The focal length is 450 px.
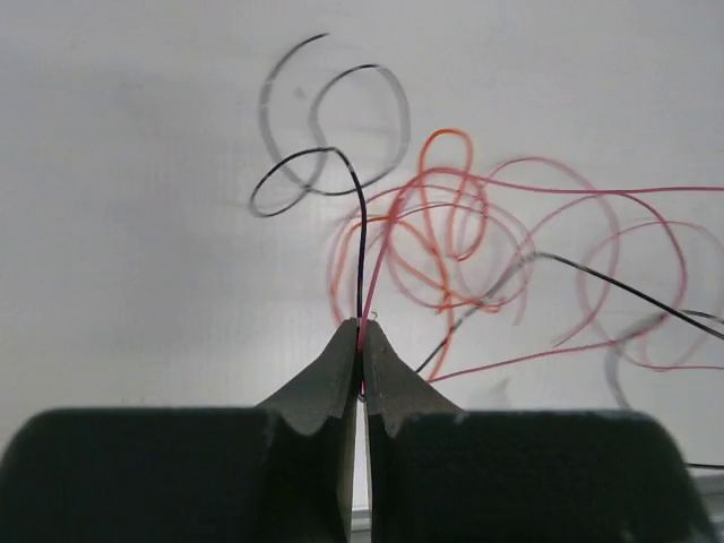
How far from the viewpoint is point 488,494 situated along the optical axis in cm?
3.0

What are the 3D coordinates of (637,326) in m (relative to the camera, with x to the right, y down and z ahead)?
(0.205, 0.036, 0.329)

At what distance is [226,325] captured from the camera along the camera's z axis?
0.261 meters

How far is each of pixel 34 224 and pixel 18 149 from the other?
0.122 ft

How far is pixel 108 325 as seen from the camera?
0.808 ft

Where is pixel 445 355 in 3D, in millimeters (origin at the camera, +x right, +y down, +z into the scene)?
(54, 52, 298)

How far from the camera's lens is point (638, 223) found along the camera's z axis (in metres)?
0.309

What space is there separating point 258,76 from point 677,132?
27.8 cm

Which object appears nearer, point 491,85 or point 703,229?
point 491,85

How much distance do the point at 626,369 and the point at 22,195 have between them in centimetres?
40.7

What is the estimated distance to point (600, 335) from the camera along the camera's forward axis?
0.323 meters

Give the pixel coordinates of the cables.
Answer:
(453, 255)

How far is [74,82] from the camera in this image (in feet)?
0.715

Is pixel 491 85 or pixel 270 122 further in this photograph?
pixel 491 85

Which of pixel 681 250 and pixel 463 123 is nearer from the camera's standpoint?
pixel 463 123

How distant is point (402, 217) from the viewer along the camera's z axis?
270mm

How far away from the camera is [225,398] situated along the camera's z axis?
271 millimetres

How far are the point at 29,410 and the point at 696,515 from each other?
0.309 m
